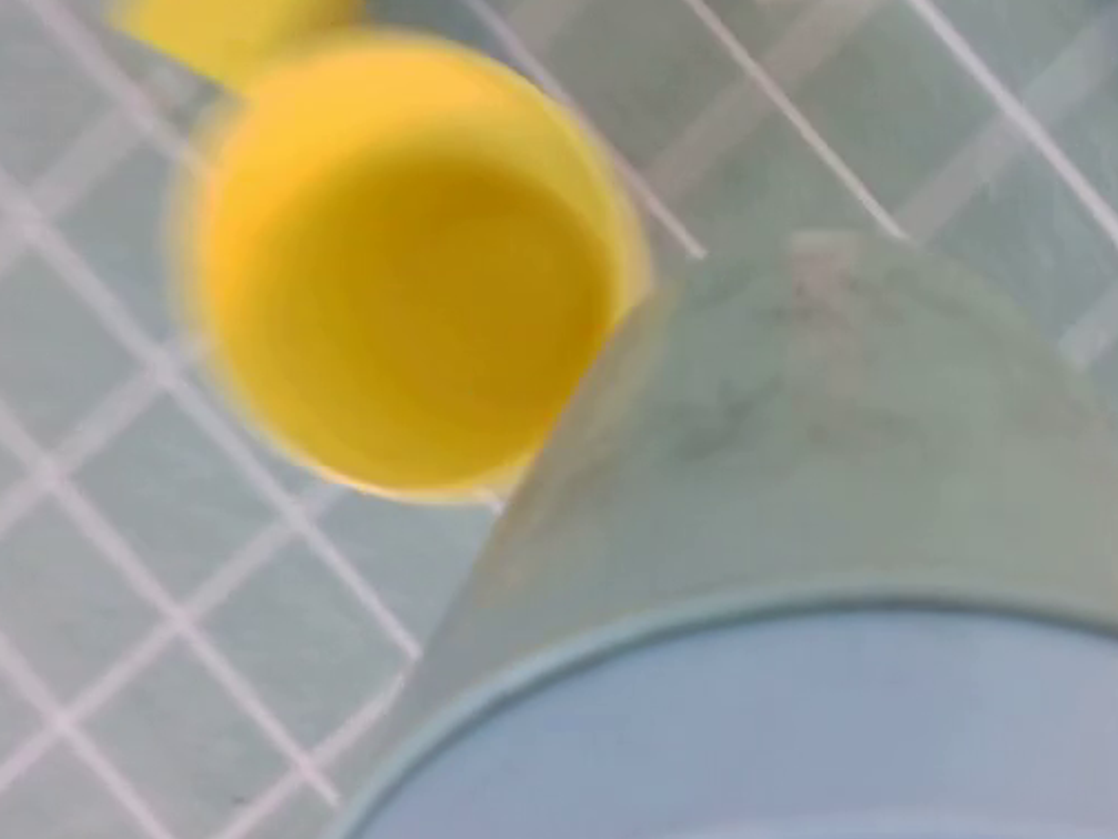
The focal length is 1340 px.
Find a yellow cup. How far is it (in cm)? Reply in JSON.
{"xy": [400, 271], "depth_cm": 30.0}
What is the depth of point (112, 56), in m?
0.32
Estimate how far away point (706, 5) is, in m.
0.32
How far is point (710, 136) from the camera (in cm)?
31.9
